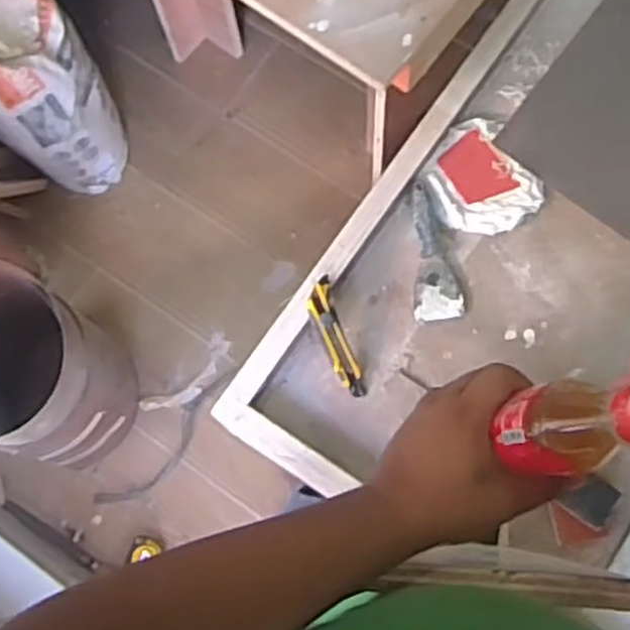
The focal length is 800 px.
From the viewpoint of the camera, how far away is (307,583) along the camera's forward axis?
0.467 metres

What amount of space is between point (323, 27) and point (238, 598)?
2.691 feet

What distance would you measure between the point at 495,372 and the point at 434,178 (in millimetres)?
734

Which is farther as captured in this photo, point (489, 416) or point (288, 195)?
point (288, 195)

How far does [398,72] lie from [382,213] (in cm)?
20.2

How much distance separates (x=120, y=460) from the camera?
148.1cm

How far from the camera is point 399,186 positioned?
1180 millimetres

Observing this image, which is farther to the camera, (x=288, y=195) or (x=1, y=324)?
(x=288, y=195)

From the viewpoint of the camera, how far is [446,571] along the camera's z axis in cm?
49.6

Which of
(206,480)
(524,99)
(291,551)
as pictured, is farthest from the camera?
(206,480)

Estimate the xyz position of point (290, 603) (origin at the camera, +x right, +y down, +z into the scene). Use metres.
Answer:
(-0.014, 0.167, 0.461)

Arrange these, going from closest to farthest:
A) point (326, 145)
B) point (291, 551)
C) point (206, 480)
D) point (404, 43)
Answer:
point (291, 551), point (404, 43), point (206, 480), point (326, 145)

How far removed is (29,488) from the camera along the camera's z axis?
1511mm

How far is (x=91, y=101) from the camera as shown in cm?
147.3

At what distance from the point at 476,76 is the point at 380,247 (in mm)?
301

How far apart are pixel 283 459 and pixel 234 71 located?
0.931 m

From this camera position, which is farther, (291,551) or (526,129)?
(526,129)

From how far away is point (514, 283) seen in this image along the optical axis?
1.153 m

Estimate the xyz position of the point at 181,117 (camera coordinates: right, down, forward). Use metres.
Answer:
(-0.270, -0.402, 1.658)

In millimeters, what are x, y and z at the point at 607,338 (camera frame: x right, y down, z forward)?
(403, 32, 1097)

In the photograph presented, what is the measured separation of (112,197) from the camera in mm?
1620

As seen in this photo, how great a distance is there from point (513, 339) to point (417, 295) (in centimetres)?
14.8

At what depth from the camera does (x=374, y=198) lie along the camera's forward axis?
1.179 m
